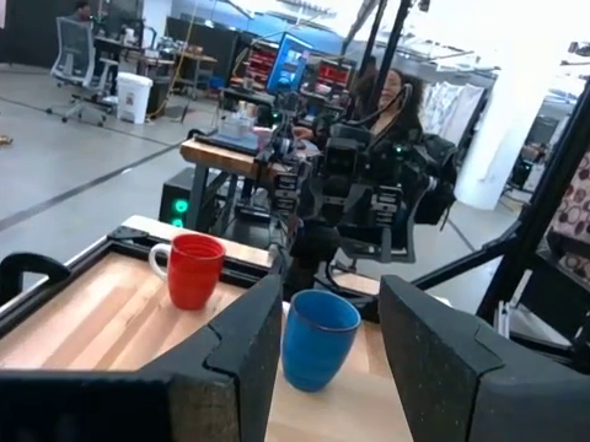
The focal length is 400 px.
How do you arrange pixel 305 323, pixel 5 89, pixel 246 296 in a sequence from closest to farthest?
pixel 246 296, pixel 305 323, pixel 5 89

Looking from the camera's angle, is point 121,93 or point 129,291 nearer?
point 129,291

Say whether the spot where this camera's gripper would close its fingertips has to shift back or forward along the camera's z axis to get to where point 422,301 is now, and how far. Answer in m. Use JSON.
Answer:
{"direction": "back", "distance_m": 0.023}

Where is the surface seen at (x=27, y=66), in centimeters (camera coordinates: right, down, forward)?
(-372.6, -214.8, 555.6)

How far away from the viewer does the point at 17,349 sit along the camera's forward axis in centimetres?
49.3

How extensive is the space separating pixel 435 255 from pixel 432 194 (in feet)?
5.637

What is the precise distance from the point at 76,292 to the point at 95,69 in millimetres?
5601

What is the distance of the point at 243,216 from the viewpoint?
112.91 inches

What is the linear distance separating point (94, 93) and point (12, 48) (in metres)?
1.147

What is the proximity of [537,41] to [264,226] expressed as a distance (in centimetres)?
412.1

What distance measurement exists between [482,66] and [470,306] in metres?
3.405

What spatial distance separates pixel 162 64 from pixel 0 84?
209.8cm

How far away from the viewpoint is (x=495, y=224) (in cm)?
490.9

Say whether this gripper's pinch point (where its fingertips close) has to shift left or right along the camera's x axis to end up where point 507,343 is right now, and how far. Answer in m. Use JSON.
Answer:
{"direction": "right", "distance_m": 0.025}

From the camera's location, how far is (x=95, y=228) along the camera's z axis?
261.8 centimetres

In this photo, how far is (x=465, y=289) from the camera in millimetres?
2963

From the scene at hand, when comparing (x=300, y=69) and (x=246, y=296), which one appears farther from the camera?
(x=300, y=69)

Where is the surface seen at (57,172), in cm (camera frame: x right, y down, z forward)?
(-197.6, -40.2, 331.2)

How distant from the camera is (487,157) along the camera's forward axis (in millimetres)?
5068

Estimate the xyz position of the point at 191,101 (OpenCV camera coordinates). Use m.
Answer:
(-1.553, -1.790, 5.978)

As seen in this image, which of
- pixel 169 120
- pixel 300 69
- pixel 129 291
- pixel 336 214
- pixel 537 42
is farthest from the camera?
pixel 169 120

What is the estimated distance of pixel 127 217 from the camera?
9.445ft

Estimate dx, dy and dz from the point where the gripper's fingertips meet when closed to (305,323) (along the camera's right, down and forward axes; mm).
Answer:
(0, 96, 341)

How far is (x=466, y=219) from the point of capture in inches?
186.65

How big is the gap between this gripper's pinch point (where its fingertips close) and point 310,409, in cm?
40.8

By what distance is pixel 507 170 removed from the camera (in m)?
5.111
